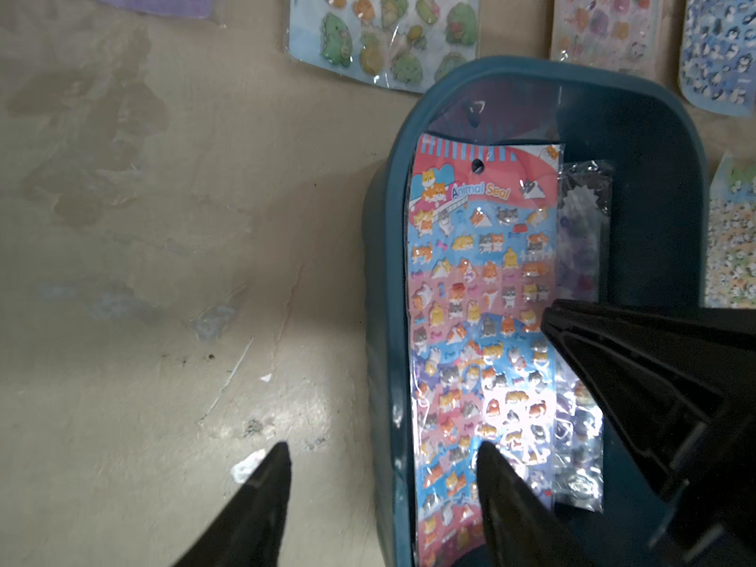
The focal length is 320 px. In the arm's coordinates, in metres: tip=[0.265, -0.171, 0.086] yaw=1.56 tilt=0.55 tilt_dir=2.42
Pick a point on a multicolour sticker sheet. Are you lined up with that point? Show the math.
Multicolour sticker sheet: at (726, 26)
Where the gripper would land: (335, 373)
Offset right in the picture ≈ 0.306 m
Offset up in the picture ≈ 0.217 m
Picture right, in the arm's axes = (cos(yaw), sin(yaw)) = (cos(1.56), sin(1.56)) = (0.011, 1.000)
Picture up, in the arm's axes = (-sin(yaw), cos(yaw)) = (-1.000, 0.011)
Move = offset right * picture right + offset up * picture up = 0.306 * (0.011, 1.000) + 0.217 * (-1.000, 0.011) = (-0.214, 0.308) m
Goal = tip + move = (0.265, -0.171) + (-0.214, 0.308) = (0.051, 0.137) m
Distance to move = sqrt((-0.214)^2 + 0.308^2) = 0.375 m
Lined up (within 0.02 m)? 0.375 >= 0.02, so no
